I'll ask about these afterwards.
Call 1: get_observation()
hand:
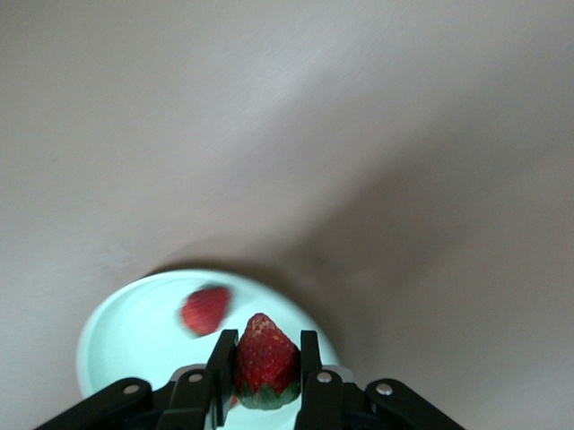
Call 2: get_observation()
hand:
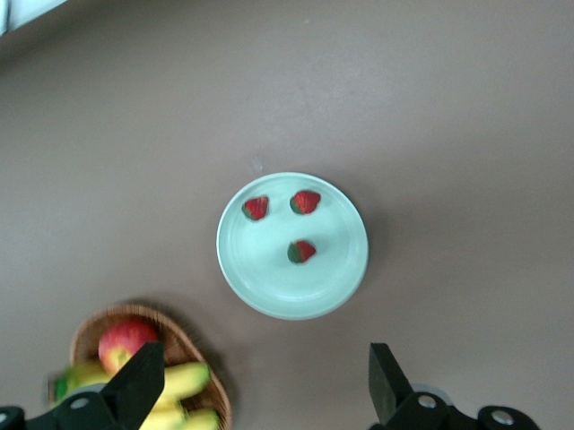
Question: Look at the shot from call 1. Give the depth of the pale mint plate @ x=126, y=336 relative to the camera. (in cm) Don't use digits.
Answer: twenty-seven centimetres

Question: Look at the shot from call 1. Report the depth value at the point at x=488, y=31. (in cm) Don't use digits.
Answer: twenty centimetres

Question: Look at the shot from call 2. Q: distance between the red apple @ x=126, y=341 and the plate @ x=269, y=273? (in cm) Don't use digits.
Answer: twenty-one centimetres

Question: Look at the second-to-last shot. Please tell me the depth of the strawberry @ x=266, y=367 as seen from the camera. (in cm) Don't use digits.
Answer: fourteen centimetres

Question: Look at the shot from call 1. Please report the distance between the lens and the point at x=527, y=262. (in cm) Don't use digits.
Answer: twenty-three centimetres

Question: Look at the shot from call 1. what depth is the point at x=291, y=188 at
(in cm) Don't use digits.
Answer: twenty-three centimetres

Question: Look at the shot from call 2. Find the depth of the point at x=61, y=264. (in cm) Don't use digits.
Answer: fifty-two centimetres

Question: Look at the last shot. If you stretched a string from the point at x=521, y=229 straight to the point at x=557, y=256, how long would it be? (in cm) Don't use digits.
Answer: six centimetres

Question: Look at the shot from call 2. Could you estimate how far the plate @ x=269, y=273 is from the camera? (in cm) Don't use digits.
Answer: forty-eight centimetres

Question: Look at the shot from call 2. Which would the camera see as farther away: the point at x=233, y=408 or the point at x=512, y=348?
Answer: the point at x=233, y=408

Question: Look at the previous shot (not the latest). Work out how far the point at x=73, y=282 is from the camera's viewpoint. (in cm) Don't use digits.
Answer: twenty-seven centimetres

